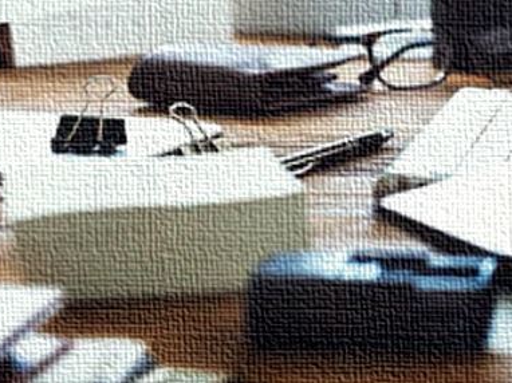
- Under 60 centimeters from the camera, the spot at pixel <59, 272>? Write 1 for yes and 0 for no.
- 0
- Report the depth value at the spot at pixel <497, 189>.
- From the lens, the spot at pixel <497, 189> is about 110.2 centimeters away.
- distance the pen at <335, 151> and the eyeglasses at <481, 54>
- The real-world distance between the pen at <335, 151> and the eyeglasses at <481, 54> is approximately 26.1 centimeters.
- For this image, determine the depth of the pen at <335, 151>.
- From where the picture was taken, the pen at <335, 151> is about 124.6 centimeters away.
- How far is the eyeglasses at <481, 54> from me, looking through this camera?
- The distance from the camera to the eyeglasses at <481, 54> is 148.3 centimeters.
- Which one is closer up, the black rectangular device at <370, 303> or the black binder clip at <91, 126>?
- Checking the black rectangular device at <370, 303> against the black binder clip at <91, 126>, the one with less depth is the black rectangular device.
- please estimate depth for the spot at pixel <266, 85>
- The distance from the camera to the spot at pixel <266, 85> is 138.7 centimeters.
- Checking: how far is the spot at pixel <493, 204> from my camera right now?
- The camera sees the spot at pixel <493, 204> at a depth of 107.7 centimeters.
